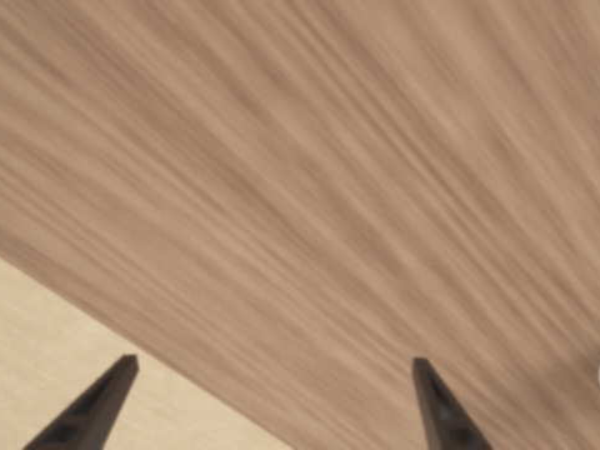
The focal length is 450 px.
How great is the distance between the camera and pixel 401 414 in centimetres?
19.0

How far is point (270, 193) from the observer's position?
13.8 centimetres

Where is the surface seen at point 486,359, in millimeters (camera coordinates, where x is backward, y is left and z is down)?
(-166, -71, 51)

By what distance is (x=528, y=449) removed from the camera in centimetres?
19.4

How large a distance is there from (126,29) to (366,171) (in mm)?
74

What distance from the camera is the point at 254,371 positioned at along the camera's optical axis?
18.6cm

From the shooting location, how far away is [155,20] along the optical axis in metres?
0.115

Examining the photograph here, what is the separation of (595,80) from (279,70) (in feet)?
0.265

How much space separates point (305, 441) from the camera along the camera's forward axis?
209 mm

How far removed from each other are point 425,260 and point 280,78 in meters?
0.074

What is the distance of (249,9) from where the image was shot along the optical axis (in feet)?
0.363

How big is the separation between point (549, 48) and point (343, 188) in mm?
64

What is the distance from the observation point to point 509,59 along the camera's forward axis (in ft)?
0.356

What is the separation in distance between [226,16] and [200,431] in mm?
1637

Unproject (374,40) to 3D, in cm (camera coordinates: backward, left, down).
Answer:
(-11.1, -1.9, -4.6)

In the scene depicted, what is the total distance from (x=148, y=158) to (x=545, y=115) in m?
0.113

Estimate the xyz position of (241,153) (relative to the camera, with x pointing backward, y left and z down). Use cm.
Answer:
(-13.2, 1.7, -2.1)

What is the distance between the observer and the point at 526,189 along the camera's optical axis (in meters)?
0.127
